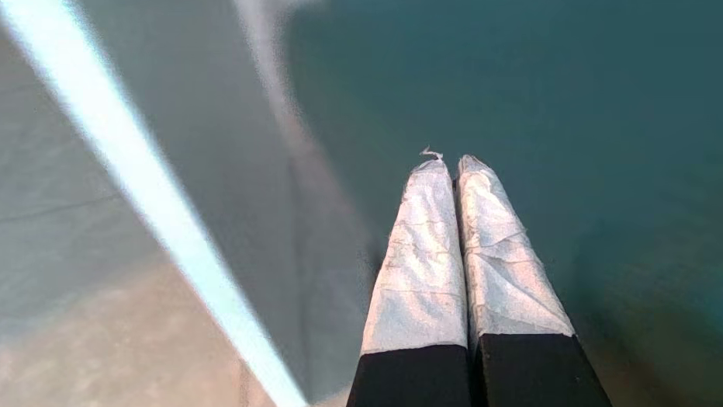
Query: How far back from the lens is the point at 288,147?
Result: approximately 1222 mm
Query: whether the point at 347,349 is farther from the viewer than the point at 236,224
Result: yes
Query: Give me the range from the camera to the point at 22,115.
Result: approximately 1533 mm
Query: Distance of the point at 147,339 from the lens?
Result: approximately 933 mm
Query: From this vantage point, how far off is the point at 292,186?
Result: approximately 1142 mm
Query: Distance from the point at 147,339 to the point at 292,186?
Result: approximately 417 mm
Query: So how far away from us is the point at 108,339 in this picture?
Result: approximately 943 mm
